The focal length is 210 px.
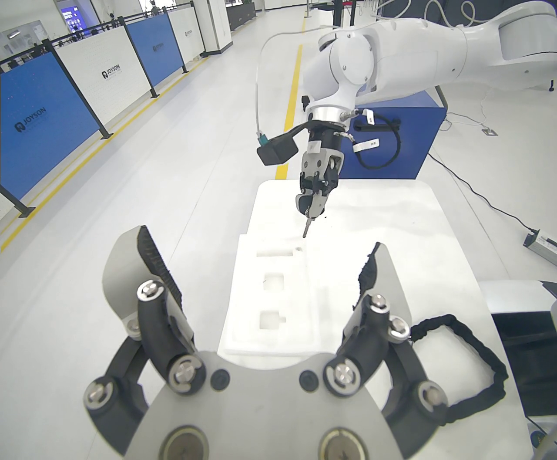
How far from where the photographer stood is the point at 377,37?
0.294 m

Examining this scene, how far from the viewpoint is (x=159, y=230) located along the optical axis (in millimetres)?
1553

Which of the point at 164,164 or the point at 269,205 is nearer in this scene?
the point at 269,205

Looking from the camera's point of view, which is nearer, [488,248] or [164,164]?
[488,248]

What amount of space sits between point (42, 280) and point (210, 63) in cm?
531.2

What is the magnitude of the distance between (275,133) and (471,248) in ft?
6.400

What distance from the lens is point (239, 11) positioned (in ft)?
18.482

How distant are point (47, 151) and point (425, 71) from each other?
333.2 cm

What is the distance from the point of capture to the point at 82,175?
2229 millimetres

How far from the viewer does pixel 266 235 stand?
1.954ft

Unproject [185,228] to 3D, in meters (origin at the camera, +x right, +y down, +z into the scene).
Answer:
(-0.595, -0.037, 1.525)

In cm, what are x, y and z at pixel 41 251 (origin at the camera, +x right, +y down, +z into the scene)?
(-182.2, 14.1, 155.8)

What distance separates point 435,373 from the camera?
372 mm

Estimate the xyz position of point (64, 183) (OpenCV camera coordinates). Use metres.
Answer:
(-2.260, -0.563, 2.190)

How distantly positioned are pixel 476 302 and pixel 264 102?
123.53 inches

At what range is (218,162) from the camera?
2025mm

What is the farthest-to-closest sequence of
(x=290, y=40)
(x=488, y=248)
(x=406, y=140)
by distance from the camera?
1. (x=290, y=40)
2. (x=488, y=248)
3. (x=406, y=140)

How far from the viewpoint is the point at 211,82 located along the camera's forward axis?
3696 millimetres

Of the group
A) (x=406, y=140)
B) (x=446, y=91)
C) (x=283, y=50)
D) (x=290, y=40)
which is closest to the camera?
(x=406, y=140)

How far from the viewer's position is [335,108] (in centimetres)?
31.9

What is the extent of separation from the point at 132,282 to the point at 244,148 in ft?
7.292

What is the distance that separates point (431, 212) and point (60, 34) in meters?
4.944

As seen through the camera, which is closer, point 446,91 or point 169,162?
point 169,162
